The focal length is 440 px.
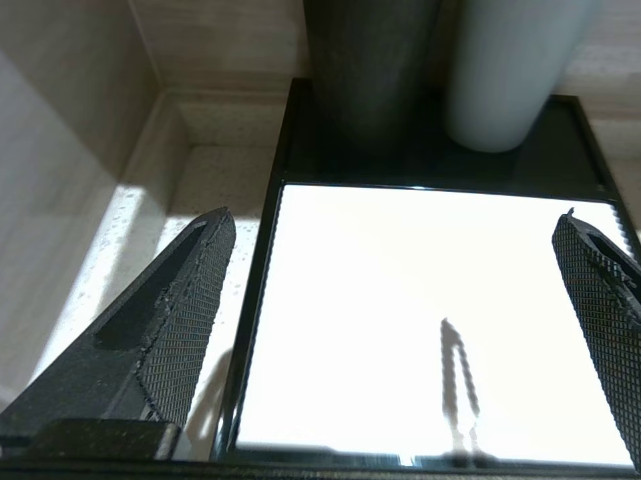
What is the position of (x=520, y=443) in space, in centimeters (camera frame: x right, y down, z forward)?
(8.0, 8.2, 16.6)

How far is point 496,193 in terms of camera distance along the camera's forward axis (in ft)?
0.815

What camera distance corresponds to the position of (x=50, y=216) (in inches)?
9.12

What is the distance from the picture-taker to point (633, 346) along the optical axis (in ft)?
0.263

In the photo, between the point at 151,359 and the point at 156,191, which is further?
the point at 156,191

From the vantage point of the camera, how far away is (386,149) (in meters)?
0.275

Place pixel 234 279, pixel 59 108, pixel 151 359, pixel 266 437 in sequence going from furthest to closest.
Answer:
pixel 234 279 → pixel 59 108 → pixel 266 437 → pixel 151 359

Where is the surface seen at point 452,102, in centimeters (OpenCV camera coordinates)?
(8.7, -9.1, 28.2)

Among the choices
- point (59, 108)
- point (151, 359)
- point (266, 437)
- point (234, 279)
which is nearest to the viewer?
point (151, 359)

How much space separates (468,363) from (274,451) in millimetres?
90

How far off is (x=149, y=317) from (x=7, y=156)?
0.169m

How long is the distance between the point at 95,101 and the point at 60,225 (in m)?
0.084

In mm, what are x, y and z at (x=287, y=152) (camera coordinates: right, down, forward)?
(-20, -55, 274)

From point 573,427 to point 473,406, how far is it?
0.041 meters

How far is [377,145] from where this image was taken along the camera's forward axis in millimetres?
277

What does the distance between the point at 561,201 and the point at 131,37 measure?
311mm

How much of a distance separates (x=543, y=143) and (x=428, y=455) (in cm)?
21.9

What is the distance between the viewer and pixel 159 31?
0.337 m

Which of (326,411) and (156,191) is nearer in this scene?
(326,411)

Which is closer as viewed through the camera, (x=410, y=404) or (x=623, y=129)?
(x=410, y=404)

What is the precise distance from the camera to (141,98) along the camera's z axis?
0.333m

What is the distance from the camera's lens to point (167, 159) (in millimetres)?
342

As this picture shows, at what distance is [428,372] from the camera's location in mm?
185
